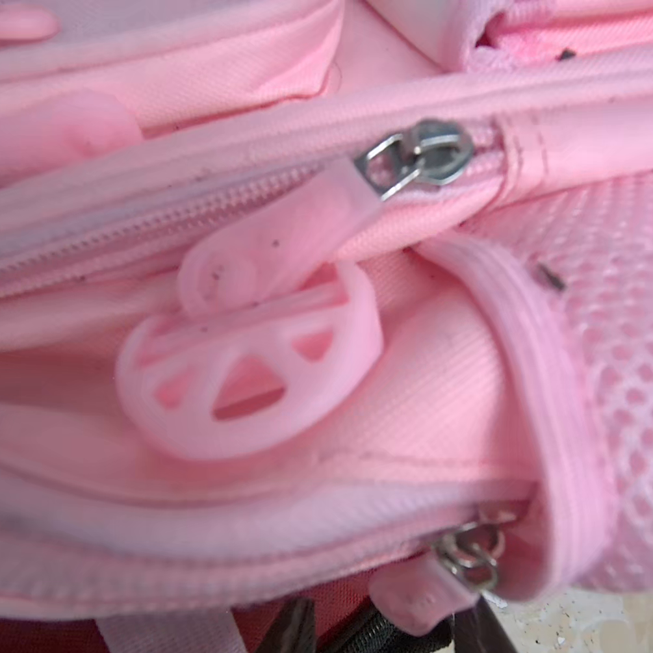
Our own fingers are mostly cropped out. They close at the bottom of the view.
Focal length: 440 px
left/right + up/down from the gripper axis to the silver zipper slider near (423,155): 0.008m right and 0.086m up
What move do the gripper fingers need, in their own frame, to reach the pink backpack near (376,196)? 0.000m left, 0.081m up and 0.012m forward
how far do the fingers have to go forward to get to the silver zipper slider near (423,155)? approx. 0.018m
